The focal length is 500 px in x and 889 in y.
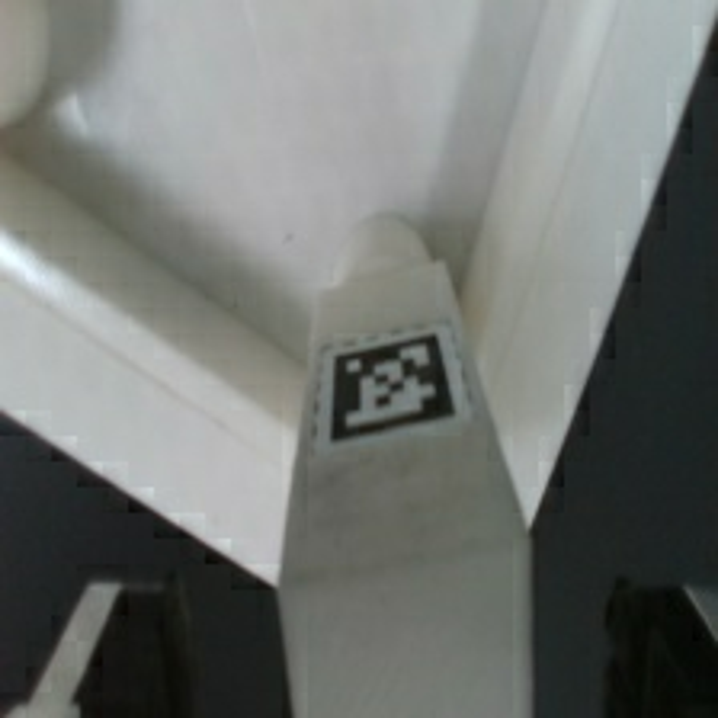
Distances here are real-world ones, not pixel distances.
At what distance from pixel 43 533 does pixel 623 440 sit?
0.189 meters

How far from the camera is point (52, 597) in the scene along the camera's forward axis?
0.565ft

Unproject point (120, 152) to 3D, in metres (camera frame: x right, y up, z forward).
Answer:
(-0.067, 0.031, 0.140)

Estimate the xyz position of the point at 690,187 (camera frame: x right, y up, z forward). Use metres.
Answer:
(0.094, 0.027, 0.145)

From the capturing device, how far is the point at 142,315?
0.414 ft

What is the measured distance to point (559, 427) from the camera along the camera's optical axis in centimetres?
12.9

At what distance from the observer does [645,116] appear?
11.3 centimetres

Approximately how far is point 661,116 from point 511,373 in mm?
46

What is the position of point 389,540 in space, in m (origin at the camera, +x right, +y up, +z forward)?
(0.003, -0.013, 0.063)

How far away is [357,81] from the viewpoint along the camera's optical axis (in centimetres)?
13.7

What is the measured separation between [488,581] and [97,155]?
0.127 meters

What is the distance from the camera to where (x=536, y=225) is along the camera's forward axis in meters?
0.119

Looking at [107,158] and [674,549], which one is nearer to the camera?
[107,158]

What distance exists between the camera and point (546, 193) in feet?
0.386

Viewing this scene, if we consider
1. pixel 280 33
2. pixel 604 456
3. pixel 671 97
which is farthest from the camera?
pixel 604 456

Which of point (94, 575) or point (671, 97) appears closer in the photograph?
point (671, 97)

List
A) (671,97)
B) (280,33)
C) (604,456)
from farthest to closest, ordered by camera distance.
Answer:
(604,456) → (280,33) → (671,97)

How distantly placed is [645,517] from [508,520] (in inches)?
5.18

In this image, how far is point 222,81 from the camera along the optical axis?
0.448 feet

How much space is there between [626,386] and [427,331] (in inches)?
3.67

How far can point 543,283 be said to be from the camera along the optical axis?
121mm

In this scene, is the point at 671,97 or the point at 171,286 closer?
the point at 671,97

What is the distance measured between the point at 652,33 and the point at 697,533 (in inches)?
4.17
